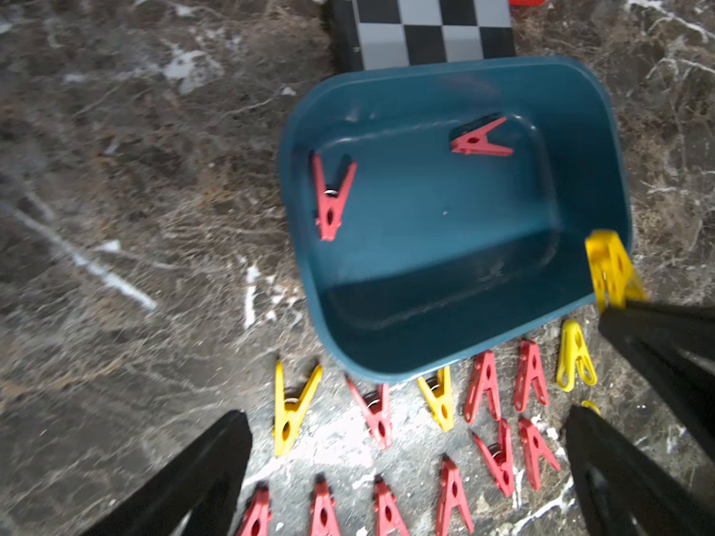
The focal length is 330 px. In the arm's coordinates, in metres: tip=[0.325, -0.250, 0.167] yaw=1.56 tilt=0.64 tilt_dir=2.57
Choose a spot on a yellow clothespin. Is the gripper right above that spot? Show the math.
Yellow clothespin: pixel (291, 412)
Where the gripper would land: (346, 349)
Gap right in the picture ≈ -0.024 m
Gap up in the picture ≈ -0.049 m
Picture right, in the arm's axes = (cos(yaw), sin(yaw)) = (cos(1.56), sin(1.56)) = (0.011, 1.000)
Picture up, in the arm's axes = (-sin(yaw), cos(yaw)) = (-1.000, 0.011)
Move = gap right × picture right + gap up × picture up = -0.024 × (0.011, 1.000) + (-0.049) × (-1.000, 0.011) = (0.049, -0.025) m
Goal = tip + move = (0.325, -0.250) + (0.049, -0.025) = (0.374, -0.275) m
Length of the move = √(0.049² + (-0.025)²) = 0.055 m
Lined up (within 0.02 m)? 0.055 ≥ 0.02, so no
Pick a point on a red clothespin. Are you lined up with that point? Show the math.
Red clothespin: pixel (329, 200)
Where the gripper would land: (346, 349)
Gap right in the picture ≈ -0.002 m
Gap up in the picture ≈ 0.083 m
Picture right, in the arm's axes = (cos(yaw), sin(yaw)) = (cos(1.56), sin(1.56)) = (0.011, 1.000)
Picture up, in the arm's axes = (-sin(yaw), cos(yaw)) = (-1.000, 0.011)
Move = gap right × picture right + gap up × picture up = -0.002 × (0.011, 1.000) + 0.083 × (-1.000, 0.011) = (-0.083, -0.001) m
Goal = tip + move = (0.325, -0.250) + (-0.083, -0.001) = (0.242, -0.251) m
Length of the move = √((-0.083)² + (-0.001)²) = 0.083 m
Lined up (within 0.02 m)? 0.083 ≥ 0.02, so no
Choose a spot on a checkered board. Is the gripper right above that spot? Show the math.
Checkered board: pixel (419, 11)
Where the gripper would land: (346, 349)
Gap right in the picture ≈ 0.057 m
Gap up in the picture ≈ 0.211 m
Picture right, in the arm's axes = (cos(yaw), sin(yaw)) = (cos(1.56), sin(1.56)) = (0.011, 1.000)
Picture up, in the arm's axes = (-sin(yaw), cos(yaw)) = (-1.000, 0.011)
Move = gap right × picture right + gap up × picture up = 0.057 × (0.011, 1.000) + 0.211 × (-1.000, 0.011) = (-0.210, 0.059) m
Goal = tip + move = (0.325, -0.250) + (-0.210, 0.059) = (0.115, -0.191) m
Length of the move = √((-0.210)² + 0.059²) = 0.218 m
Lined up (within 0.02 m)? 0.218 ≥ 0.02, so no
